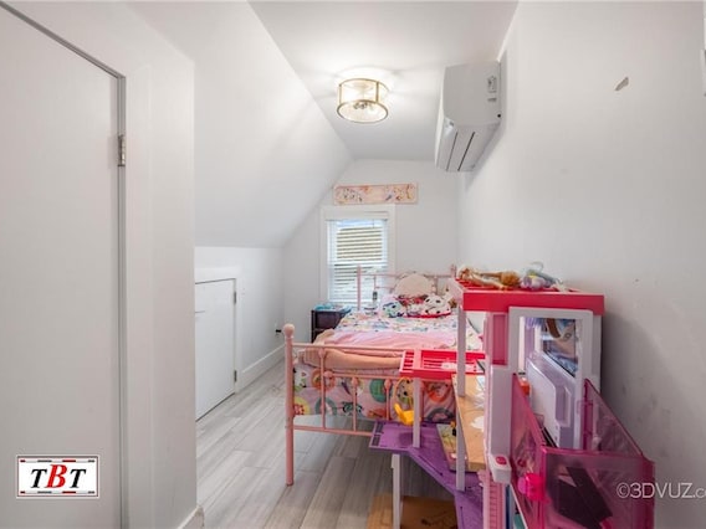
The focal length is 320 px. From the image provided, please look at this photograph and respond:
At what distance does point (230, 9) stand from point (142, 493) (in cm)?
195

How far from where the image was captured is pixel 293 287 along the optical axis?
4.15m

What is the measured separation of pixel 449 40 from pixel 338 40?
566mm

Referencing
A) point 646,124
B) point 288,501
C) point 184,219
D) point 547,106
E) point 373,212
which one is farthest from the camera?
point 373,212

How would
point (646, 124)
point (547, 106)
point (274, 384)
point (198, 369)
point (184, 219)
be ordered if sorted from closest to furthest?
point (646, 124) → point (547, 106) → point (184, 219) → point (198, 369) → point (274, 384)

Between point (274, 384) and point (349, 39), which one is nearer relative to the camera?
point (349, 39)

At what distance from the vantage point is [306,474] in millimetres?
1867

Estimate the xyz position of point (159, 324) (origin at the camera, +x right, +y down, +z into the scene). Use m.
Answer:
(-0.74, 0.23, 1.27)

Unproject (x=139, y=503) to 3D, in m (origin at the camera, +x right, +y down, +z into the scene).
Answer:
(-0.77, 0.86, 1.18)

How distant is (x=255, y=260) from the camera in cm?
347

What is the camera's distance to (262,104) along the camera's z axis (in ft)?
6.55

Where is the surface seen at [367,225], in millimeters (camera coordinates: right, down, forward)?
(184, -480, 3937)

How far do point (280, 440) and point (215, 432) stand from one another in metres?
0.50

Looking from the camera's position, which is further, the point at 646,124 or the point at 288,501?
the point at 288,501

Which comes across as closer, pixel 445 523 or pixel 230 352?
pixel 445 523

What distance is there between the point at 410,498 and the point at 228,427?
4.73ft

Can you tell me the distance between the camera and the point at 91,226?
3.42ft

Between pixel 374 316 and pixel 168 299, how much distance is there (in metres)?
2.08

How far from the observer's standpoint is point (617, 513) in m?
0.46

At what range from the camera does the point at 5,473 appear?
0.86 metres

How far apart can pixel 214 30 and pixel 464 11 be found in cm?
111

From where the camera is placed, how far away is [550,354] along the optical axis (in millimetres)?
832

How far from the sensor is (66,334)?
98cm
